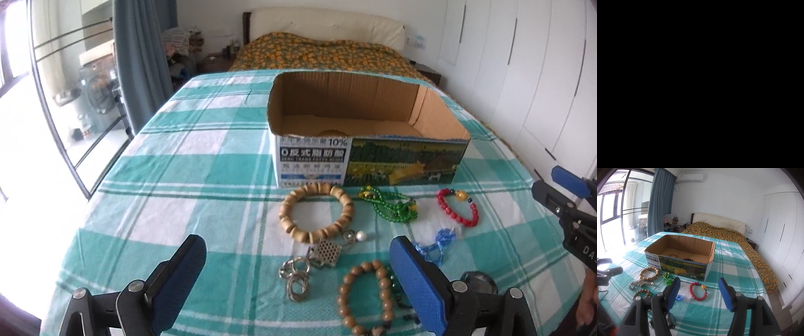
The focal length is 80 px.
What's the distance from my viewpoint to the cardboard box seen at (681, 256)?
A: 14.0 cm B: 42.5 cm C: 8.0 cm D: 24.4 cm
B
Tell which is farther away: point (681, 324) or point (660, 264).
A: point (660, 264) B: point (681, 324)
A
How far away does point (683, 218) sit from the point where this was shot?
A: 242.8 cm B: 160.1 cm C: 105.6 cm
A
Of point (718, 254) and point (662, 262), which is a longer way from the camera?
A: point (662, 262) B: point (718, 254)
B
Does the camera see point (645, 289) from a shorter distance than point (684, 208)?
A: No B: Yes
B
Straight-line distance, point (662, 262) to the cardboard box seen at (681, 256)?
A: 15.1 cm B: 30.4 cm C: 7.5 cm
A
